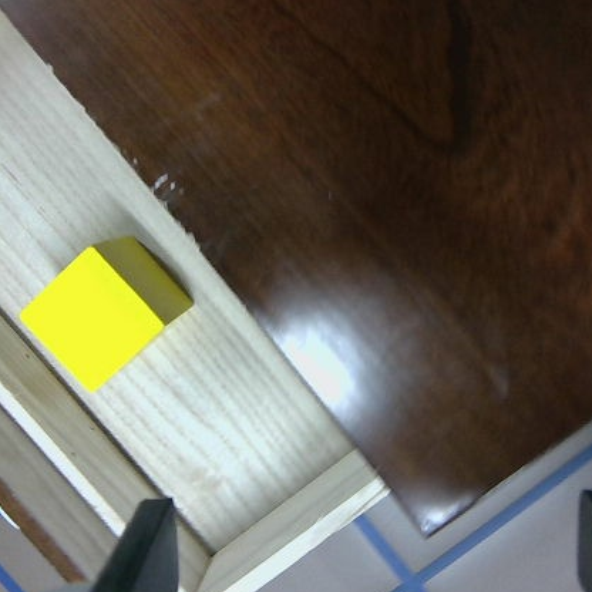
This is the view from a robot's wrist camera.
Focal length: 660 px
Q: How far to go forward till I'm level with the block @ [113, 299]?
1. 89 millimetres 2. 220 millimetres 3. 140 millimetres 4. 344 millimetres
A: 3
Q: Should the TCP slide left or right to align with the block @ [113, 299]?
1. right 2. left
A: 2
